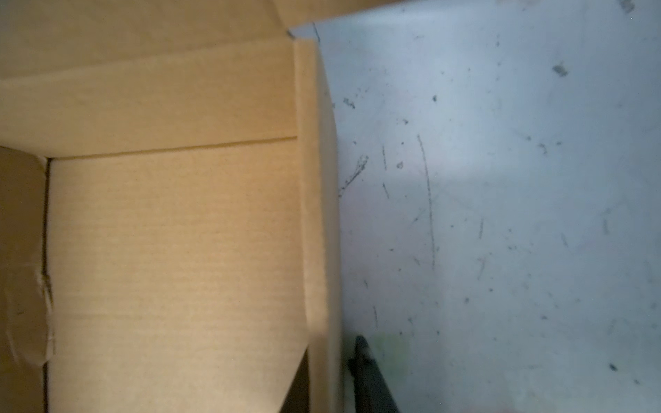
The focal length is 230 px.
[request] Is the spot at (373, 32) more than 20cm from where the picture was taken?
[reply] no
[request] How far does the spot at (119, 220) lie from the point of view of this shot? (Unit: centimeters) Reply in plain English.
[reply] The spot at (119, 220) appears at a camera distance of 10.9cm.
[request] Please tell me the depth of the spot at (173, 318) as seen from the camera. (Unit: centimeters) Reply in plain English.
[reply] The z-distance from the camera to the spot at (173, 318) is 10.2cm.
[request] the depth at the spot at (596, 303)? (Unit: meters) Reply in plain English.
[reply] The range from the camera to the spot at (596, 303) is 0.087m.
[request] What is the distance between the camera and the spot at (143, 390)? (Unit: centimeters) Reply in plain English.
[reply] Relative to the camera, the spot at (143, 390) sits at a depth of 10.1cm.
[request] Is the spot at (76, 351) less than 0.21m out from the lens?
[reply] yes
